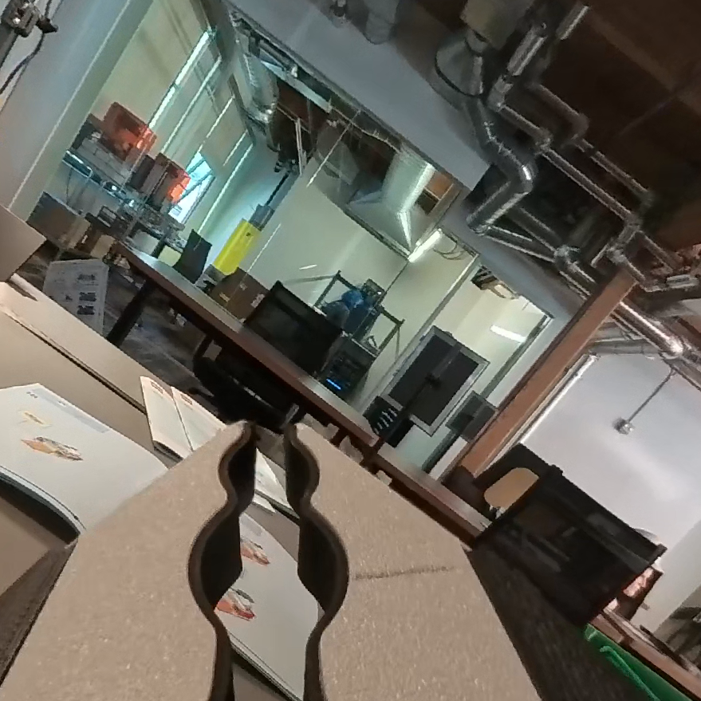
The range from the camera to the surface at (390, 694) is 0.07 m.
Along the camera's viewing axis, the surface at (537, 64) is 4.53 m out.
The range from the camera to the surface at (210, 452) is 0.12 m.
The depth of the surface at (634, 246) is 5.32 m.
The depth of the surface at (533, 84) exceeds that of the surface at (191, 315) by 2.16 m.
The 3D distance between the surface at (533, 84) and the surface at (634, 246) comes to 1.42 m.
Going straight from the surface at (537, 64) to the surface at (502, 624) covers 4.86 m.
